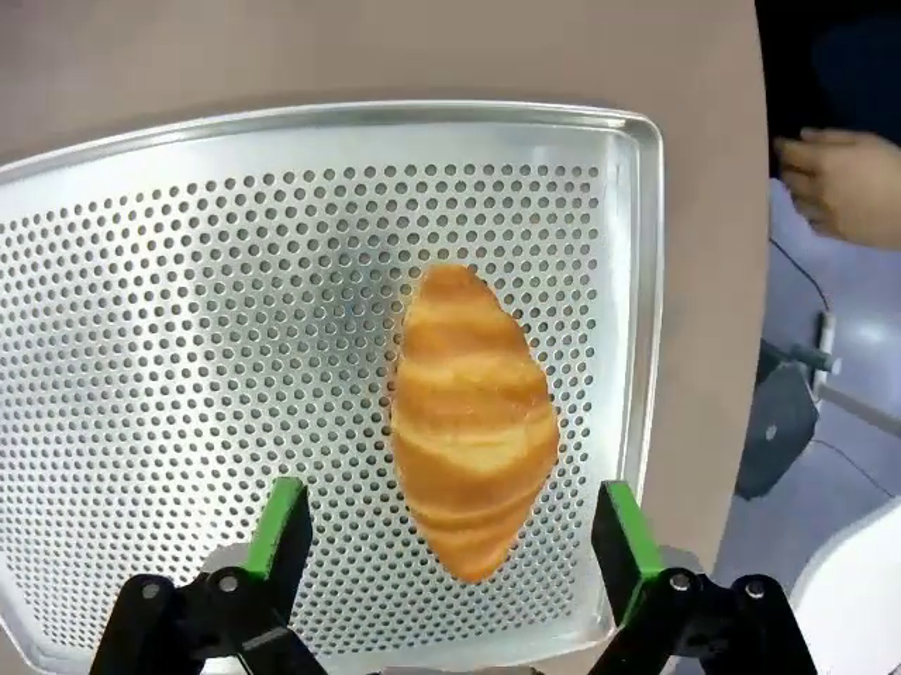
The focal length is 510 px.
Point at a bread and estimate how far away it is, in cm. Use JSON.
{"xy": [473, 421], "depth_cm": 18.0}
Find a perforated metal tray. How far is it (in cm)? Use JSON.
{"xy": [207, 274], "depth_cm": 19.3}
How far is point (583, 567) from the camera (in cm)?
27.1
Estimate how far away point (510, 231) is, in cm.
21.4
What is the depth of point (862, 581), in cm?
38.7
